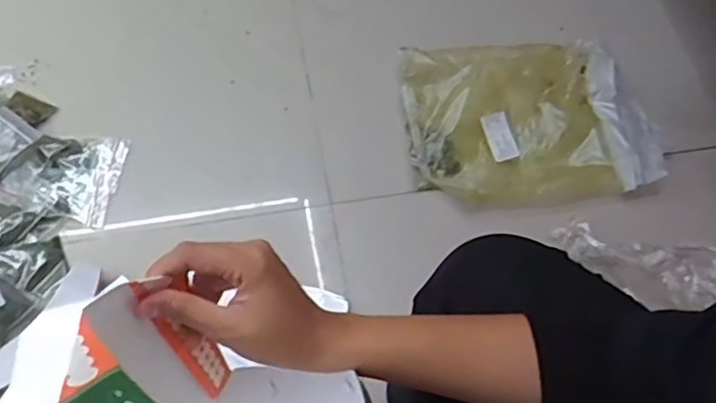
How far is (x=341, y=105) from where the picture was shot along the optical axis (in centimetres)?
78.1

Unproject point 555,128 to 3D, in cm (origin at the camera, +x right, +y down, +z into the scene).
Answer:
(23.4, -8.6, 73.9)

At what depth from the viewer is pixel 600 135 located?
0.73 metres

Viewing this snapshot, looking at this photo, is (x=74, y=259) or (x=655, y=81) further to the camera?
(x=655, y=81)

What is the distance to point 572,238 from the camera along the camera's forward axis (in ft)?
2.27

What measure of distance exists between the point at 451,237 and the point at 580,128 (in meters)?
0.21

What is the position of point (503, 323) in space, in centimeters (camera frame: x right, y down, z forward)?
(10.0, 8.4, 42.6)

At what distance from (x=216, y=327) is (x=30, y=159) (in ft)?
1.44

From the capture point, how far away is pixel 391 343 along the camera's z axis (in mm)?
406

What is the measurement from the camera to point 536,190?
708 millimetres

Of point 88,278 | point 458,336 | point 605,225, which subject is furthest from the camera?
point 605,225

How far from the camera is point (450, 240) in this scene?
0.69 meters

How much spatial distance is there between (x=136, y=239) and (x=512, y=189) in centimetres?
42.3

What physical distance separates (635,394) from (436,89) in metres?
0.42

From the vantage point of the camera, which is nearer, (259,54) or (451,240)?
(451,240)

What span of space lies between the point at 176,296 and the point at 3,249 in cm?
38.7

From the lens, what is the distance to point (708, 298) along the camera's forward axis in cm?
67.5

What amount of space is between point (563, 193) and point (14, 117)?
635mm

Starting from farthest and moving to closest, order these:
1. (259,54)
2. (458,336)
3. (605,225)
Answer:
(259,54)
(605,225)
(458,336)

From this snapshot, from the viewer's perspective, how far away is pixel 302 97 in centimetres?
77.5

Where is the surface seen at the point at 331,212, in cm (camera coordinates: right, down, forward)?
(-3.0, 1.2, 70.3)

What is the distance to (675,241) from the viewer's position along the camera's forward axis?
0.70 meters

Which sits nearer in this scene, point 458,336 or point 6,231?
point 458,336
